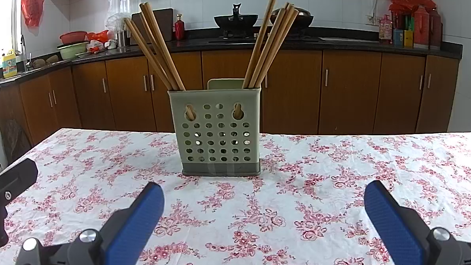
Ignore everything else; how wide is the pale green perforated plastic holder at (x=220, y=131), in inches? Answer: My estimate is 4.8 in.
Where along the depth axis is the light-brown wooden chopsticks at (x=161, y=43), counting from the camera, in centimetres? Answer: Around 27.3 cm.
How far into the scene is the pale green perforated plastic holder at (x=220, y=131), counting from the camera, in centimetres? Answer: That's 33.8 cm.
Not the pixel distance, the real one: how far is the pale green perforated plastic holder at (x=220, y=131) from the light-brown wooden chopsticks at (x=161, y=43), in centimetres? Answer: Around 14.6 cm.
